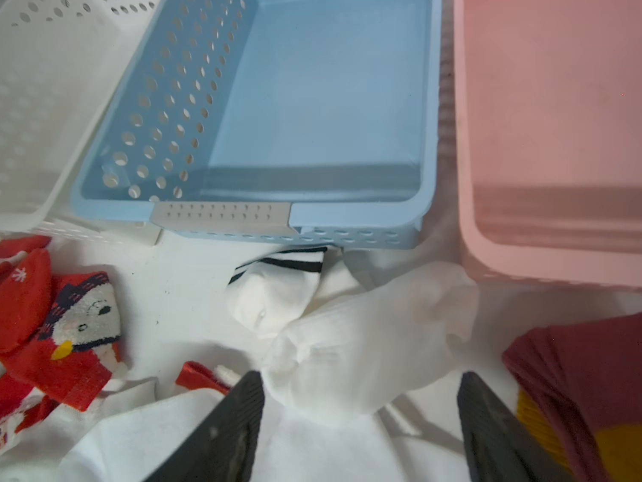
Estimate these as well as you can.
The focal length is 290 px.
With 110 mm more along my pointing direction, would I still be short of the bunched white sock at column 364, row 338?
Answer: Nope
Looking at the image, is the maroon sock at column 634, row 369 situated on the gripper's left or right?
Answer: Right
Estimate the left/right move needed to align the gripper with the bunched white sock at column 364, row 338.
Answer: 4 mm to the right
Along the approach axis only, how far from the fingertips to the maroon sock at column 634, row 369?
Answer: 20 mm
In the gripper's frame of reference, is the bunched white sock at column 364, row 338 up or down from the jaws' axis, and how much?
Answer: 31 mm down
